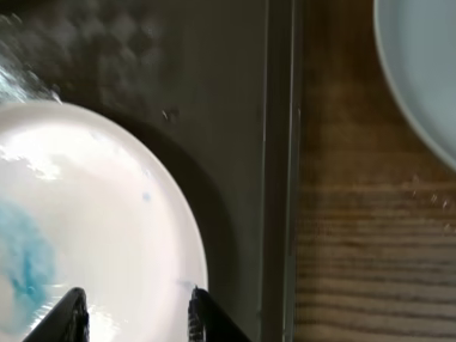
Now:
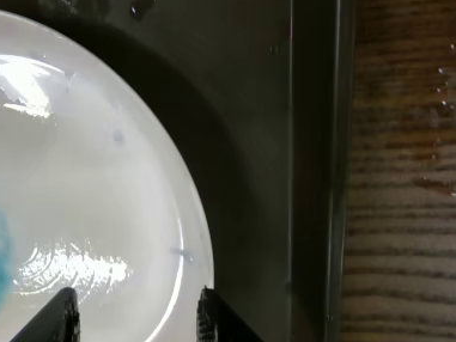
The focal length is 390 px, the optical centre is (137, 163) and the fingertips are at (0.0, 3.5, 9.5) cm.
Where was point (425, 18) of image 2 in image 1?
[344, 139]
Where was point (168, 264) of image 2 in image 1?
[173, 293]
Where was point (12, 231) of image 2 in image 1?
[56, 260]
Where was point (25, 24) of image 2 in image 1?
[95, 117]
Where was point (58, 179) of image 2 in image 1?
[97, 224]
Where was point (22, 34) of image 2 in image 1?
[90, 123]
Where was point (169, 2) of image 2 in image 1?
[189, 114]
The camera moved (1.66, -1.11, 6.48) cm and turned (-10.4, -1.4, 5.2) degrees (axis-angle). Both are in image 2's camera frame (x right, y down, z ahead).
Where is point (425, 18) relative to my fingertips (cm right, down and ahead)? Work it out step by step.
In image 1: (344, 139)
Lens distortion: small
Corrected for the turn = (344, 139) rotated by (10.4, 1.4, -5.2) degrees = (357, 45)
Shift in x = 357 − 425 = -68 px
Pixels from centre = 357 − 137 = 220 px
Depth = (focal length × move right − pixels from centre × move ahead) ÷ shift = (390 × 1.66 − 220 × 6.48) ÷ (-68) = (647.4 − 1425.6) ÷ (-68) = -778.2 ÷ (-68) = 11.4 cm
Right of the camera = (x − centre x) × depth ÷ focal length = (425 − 137) × 11.4 ÷ 390 = 8.4 cm
Down from the camera = (y − centre y) × depth ÷ focal length = (18 − 163) × 11.4 ÷ 390 = -4.2 cm
From the fingertips = (right, down, depth) − fingertips = (8.4, -4.2, 11.4) − (0.0, 3.5, 9.5) = (8.4, -7.7, 1.9) cm
Would the fingertips close on that exact spot? no
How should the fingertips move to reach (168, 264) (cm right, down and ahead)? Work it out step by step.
In image 1: (173, 293)
Lens distortion: small
Corrected for the turn = (173, 293) rotated by (10.4, 1.4, -5.2) degrees = (189, 214)
Shift in y = 214 − 264 = -50 px
Pixels from centre = 214 − 163 = 51 px
Depth = (focal length × move down − pixels from centre × move ahead) ÷ shift = (390 × (-1.11) − 51 × 6.48) ÷ (-50) = (-432.9 − 330.48) ÷ (-50) = -763.38 ÷ (-50) = 15.3 cm
Right of the camera = (x − centre x) × depth ÷ focal length = (168 − 137) × 15.3 ÷ 390 = 1.2 cm
Down from the camera = (y − centre y) × depth ÷ focal length = (264 − 163) × 15.3 ÷ 390 = 4.0 cm
From the fingertips = (right, down, depth) − fingertips = (1.2, 4.0, 15.3) − (0.0, 3.5, 9.5) = (1.2, 0.5, 5.8) cm
Would the fingertips close on that exact spot? no
